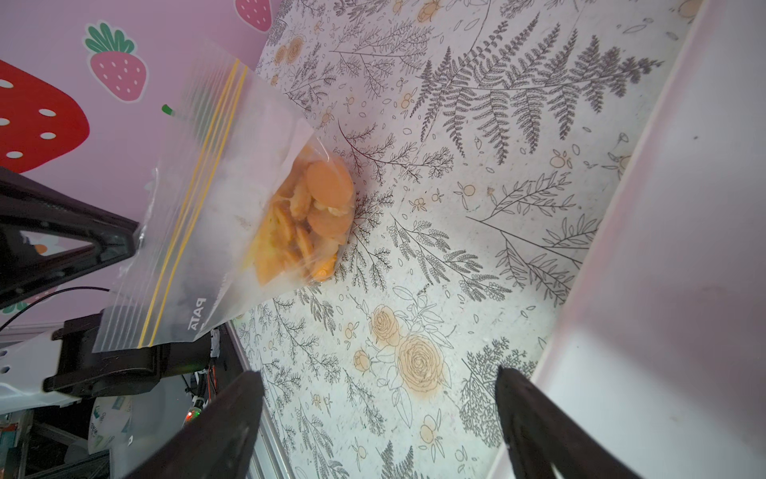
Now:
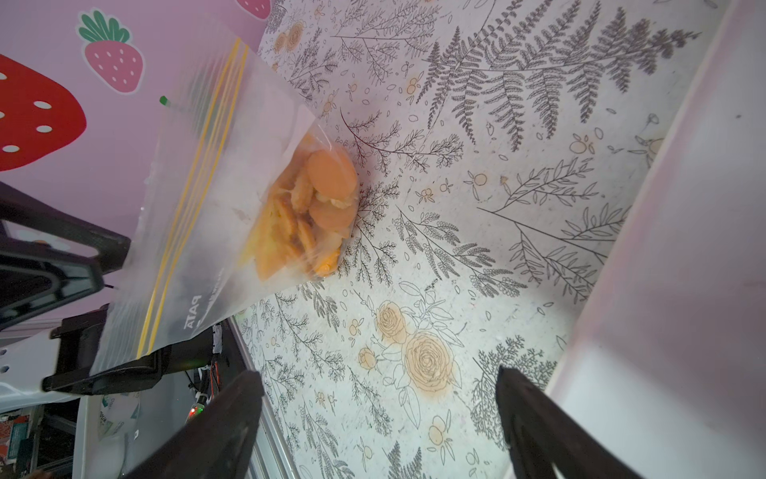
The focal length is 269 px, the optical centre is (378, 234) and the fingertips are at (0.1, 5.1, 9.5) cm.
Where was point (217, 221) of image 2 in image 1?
[218, 226]
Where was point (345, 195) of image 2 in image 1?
[342, 203]
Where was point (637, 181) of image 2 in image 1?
[609, 194]
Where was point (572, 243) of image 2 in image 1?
[552, 250]
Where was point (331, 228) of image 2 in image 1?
[328, 235]
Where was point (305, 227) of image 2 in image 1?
[303, 233]
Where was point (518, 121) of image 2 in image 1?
[503, 136]
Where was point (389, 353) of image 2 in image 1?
[383, 355]
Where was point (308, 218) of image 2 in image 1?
[306, 225]
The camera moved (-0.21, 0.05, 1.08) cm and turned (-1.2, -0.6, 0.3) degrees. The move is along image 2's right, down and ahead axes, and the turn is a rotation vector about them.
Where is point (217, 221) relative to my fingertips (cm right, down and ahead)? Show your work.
Same point in image 1: (218, 226)
Lens distortion: small
Without the rotation = (218, 226) rotated by (1.2, 0.6, -0.3) degrees = (222, 221)
Parallax in x = 222 - 217 = 5 px, too small to triangulate
Depth by eye ≈ 14.4 cm
Right of the camera = (x - centre x) · depth / focal length = (217 - 378) · 14.4 / 269 = -8.6 cm
Down from the camera = (y - centre y) · depth / focal length = (221 - 234) · 14.4 / 269 = -0.7 cm
Offset = (right, down, depth) - fingertips = (-8.6, -0.7, 14.4) - (0.1, 5.1, 9.5) = (-8.7, -5.8, 4.9) cm
Is that point where the fingertips would close? no
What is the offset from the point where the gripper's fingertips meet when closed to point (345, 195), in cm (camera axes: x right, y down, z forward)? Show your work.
Same point in image 1: (342, 203)
Lens distortion: small
Without the rotation = (342, 203) rotated by (1.2, 0.6, -0.3) degrees = (345, 198)
Parallax in y = 198 - 195 = 3 px, too small to triangulate
Depth by eye ≈ 21.7 cm
Right of the camera ≈ -2.7 cm
Down from the camera ≈ -3.0 cm
Offset = (right, down, depth) - fingertips = (-2.7, -3.0, 21.7) - (0.1, 5.1, 9.5) = (-2.8, -8.1, 12.2) cm
Is that point where the fingertips would close? no
